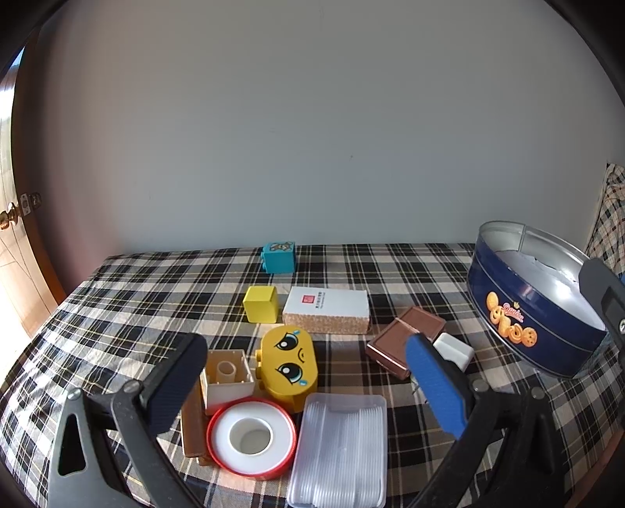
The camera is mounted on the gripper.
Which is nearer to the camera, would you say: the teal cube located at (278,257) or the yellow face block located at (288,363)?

The nearer one is the yellow face block.

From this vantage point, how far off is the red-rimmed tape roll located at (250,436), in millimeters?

Estimated at 129 mm.

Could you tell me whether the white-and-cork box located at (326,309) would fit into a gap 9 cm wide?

Yes.

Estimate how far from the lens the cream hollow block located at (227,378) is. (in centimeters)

13.1 cm or so.

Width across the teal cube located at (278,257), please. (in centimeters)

The teal cube located at (278,257): about 4.4 cm.

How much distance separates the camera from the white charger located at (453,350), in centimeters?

It's roughly 15.4 cm from the lens.

